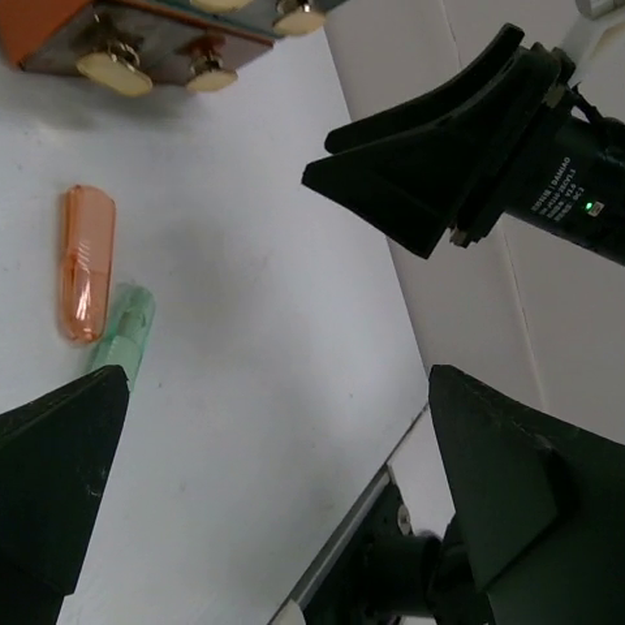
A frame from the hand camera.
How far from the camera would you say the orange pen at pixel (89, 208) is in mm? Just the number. 269
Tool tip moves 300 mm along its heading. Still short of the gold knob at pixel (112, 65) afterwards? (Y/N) N.
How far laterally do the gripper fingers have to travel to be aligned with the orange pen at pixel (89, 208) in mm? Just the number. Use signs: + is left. 102
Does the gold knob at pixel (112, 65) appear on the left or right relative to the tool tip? left
